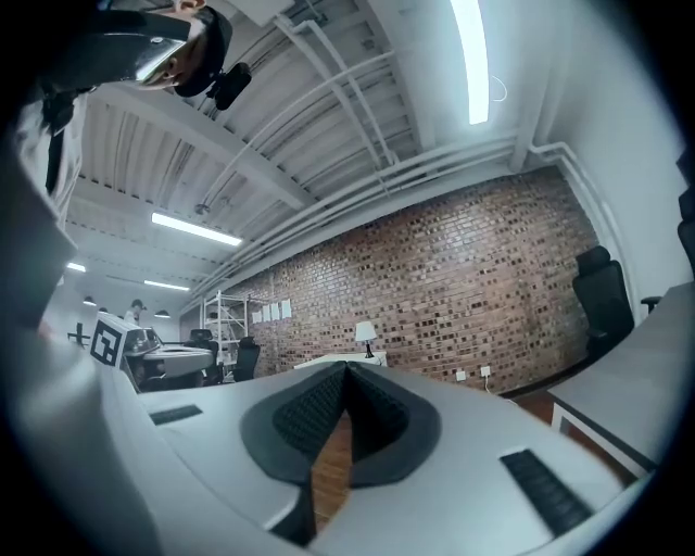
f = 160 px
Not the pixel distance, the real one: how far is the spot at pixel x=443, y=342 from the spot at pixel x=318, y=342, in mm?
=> 1500mm.
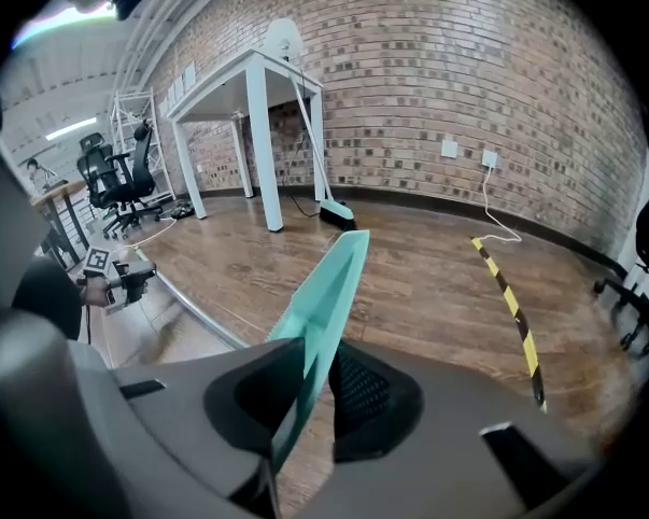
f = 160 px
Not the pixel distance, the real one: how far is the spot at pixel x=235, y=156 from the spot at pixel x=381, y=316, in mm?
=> 1614mm.
